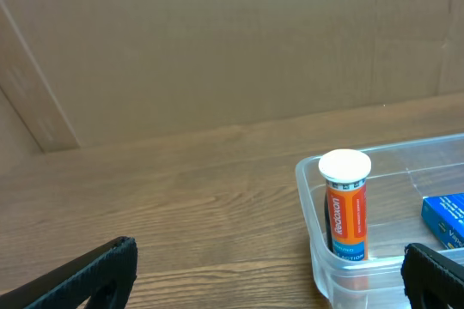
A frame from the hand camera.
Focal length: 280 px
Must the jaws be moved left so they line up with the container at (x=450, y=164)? no
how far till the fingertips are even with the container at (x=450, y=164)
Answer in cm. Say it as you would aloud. eighteen centimetres
